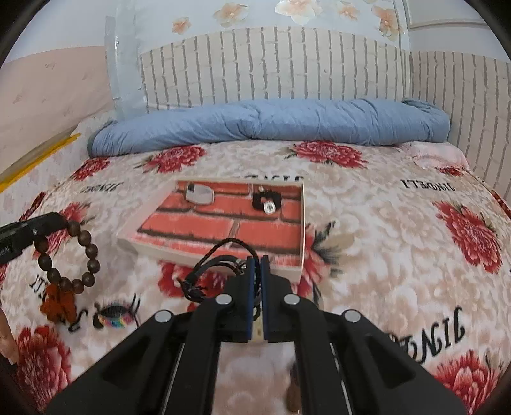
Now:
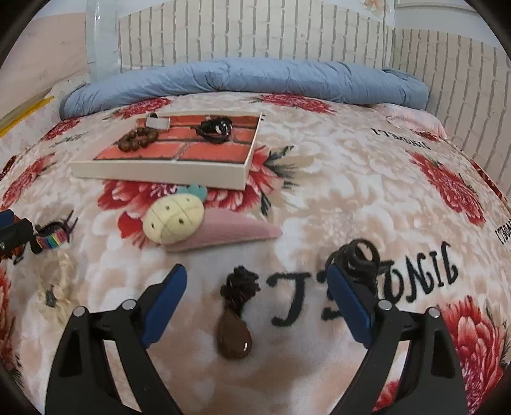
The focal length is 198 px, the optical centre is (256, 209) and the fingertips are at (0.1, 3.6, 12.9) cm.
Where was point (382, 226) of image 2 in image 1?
[407, 303]
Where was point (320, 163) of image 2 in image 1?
[360, 243]
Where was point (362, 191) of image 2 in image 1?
[395, 271]
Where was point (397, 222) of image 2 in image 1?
[420, 295]
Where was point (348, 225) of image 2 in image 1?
[381, 307]
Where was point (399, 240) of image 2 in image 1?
[419, 314]
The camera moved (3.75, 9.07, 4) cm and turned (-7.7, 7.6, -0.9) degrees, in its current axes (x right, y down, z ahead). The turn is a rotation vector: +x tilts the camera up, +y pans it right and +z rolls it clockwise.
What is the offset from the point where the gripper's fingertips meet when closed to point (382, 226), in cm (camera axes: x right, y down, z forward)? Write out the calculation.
Match in image 1: (407, 303)
Lens distortion: too large to triangulate
Depth by eye: about 19.9 cm
Right of the camera: about 15.0 cm
Down from the camera: about 2.0 cm
Offset = (right, down, depth) - fingertips = (15.0, 2.0, 19.9) - (0.1, 3.6, 12.9) = (14.9, -1.6, 7.0) cm
Between the fingers? no
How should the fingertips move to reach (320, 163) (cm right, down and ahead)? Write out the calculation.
Match in image 1: (360, 243)
Lens distortion: too large to triangulate
Depth by eye: about 29.6 cm
Right of the camera: about 10.3 cm
Down from the camera: about -7.3 cm
Offset = (right, down, depth) - fingertips = (10.3, -7.3, 29.6) - (0.1, 3.6, 12.9) = (10.2, -10.9, 16.7) cm
Between the fingers? no
